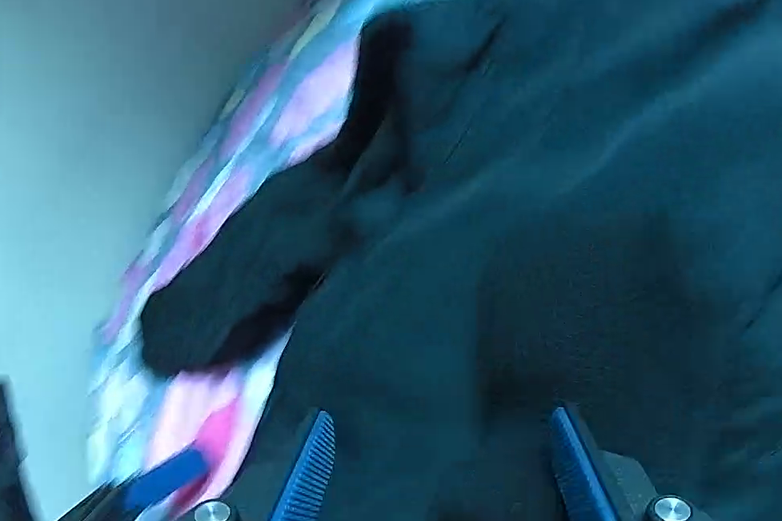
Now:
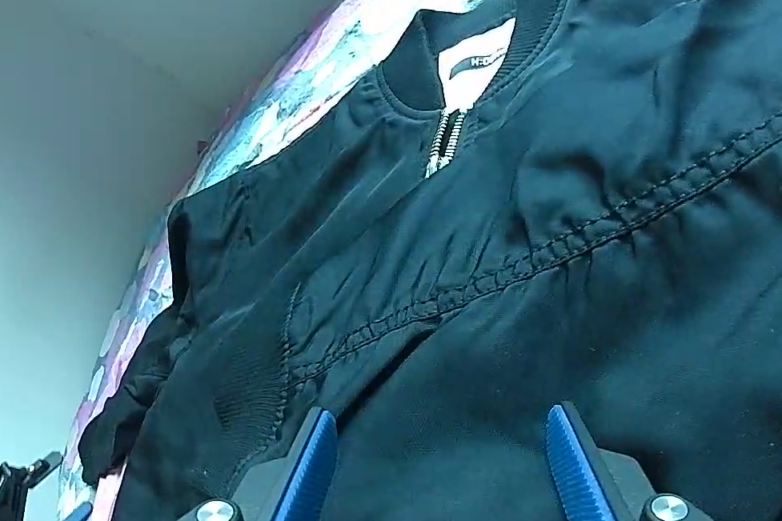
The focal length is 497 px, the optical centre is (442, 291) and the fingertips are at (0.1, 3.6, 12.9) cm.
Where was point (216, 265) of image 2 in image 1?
[455, 103]
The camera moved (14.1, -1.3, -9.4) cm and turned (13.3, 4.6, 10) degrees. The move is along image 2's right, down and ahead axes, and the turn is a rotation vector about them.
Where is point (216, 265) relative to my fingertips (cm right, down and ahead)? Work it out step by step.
Same point in image 1: (455, 103)
Lens distortion: too large to triangulate
Estimated depth ≈ 33.4 cm
Right of the camera ≈ -16.4 cm
Down from the camera ≈ -1.9 cm
From the fingertips = (right, down, depth) − fingertips = (-16.4, -1.9, 33.4) − (0.1, 3.6, 12.9) = (-16.5, -5.5, 20.5) cm
If I closed now, would that point be between the fingertips? no
